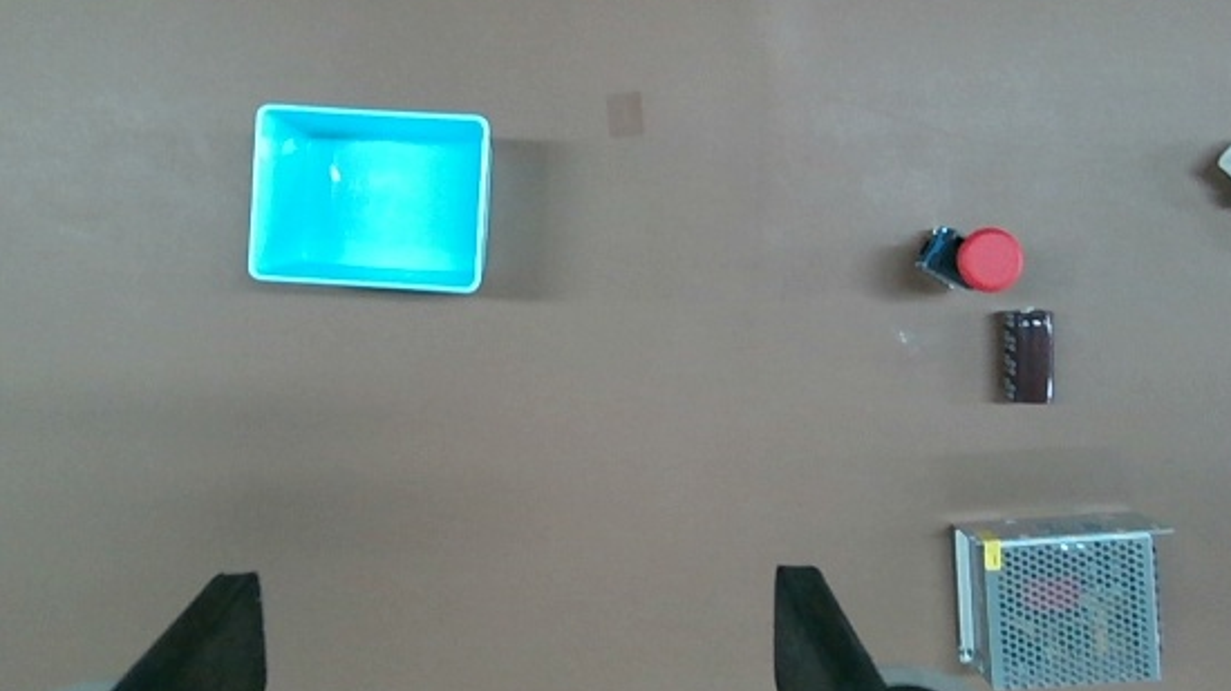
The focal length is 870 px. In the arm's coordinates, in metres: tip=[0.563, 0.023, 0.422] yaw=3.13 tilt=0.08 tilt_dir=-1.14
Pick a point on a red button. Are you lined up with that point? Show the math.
Red button: pixel (990, 253)
Spot straight below the gripper: (584, 341)
Gap right in the picture ≈ 0.243 m
Gap up in the picture ≈ 0.055 m
Picture right, in the arm's axes = (cos(yaw), sin(yaw)) = (cos(3.13), sin(3.13)) = (-1.000, 0.012)
Picture up, in the arm's axes = (-sin(yaw), cos(yaw)) = (-0.012, -1.000)
Move = gap right * picture right + gap up * picture up = 0.243 * (-1.000, 0.012) + 0.055 * (-0.012, -1.000) = (-0.244, -0.052) m
Target = tip + move = (0.563, 0.023) + (-0.244, -0.052) = (0.319, -0.029) m
Length of the move = sqrt((-0.244)^2 + (-0.052)^2) = 0.249 m
Lined up (within 0.02 m)? 0.249 >= 0.02, so no
